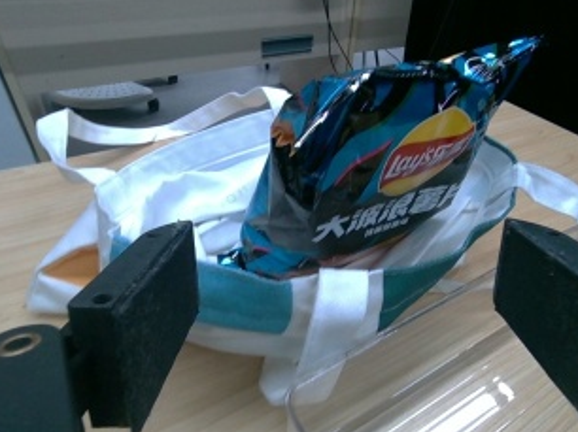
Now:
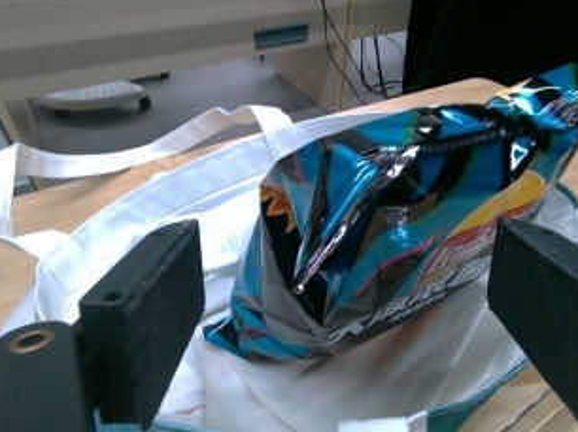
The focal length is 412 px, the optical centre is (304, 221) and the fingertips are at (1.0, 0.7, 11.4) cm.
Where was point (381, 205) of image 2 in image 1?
[351, 111]
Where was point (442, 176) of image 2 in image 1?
[390, 96]
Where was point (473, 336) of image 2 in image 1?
[430, 247]
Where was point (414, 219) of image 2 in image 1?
[374, 124]
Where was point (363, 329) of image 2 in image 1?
[343, 233]
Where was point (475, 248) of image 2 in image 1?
[421, 164]
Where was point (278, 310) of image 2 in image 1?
[279, 220]
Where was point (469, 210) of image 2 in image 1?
[412, 125]
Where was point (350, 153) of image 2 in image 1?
[332, 78]
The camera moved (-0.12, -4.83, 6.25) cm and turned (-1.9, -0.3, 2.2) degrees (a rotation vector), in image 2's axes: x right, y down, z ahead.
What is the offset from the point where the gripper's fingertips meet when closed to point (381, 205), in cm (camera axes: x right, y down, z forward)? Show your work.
In image 1: (351, 111)
Lens distortion: small
Corrected for the turn = (351, 111) rotated by (1.9, 0.3, -2.2) degrees = (349, 94)
Disparity in y = 94 - 205 = -111 px
Pixels from centre = 94 - 221 = -127 px
Depth = (focal length * move down - pixels from centre * move ahead) / disparity = (412 * (-4.83) - (-127) * 6.25) / (-111) = (-1989.96 - (-793.75)) / (-111) = -1196.21 / (-111) = 10.8 cm
Right of the camera = (x - centre x) * depth / focal length = (381 - 304) * 10.8 / 412 = 2.0 cm
Down from the camera = (y - centre y) * depth / focal length = (205 - 221) * 10.8 / 412 = -0.4 cm
From the fingertips = (right, down, depth) - fingertips = (2.0, -0.4, 10.8) - (1.0, 0.7, 11.4) = (1.0, -1.1, -0.6) cm
Between the fingers? maybe
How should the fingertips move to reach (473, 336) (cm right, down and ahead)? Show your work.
In image 1: (430, 247)
Lens distortion: small
Corrected for the turn = (430, 247) rotated by (1.9, 0.3, -2.2) degrees = (433, 228)
Disparity in y = 228 - 336 = -108 px
Pixels from centre = 228 - 221 = 7 px
Depth = (focal length * move down - pixels from centre * move ahead) / disparity = (412 * (-4.83) - 7 * 6.25) / (-108) = (-1989.96 - 43.75) / (-108) = -2033.71 / (-108) = 18.8 cm
Right of the camera = (x - centre x) * depth / focal length = (473 - 304) * 18.8 / 412 = 7.7 cm
Down from the camera = (y - centre y) * depth / focal length = (336 - 221) * 18.8 / 412 = 5.2 cm
From the fingertips = (right, down, depth) - fingertips = (7.7, 5.2, 18.8) - (1.0, 0.7, 11.4) = (6.7, 4.5, 7.4) cm
Between the fingers? no
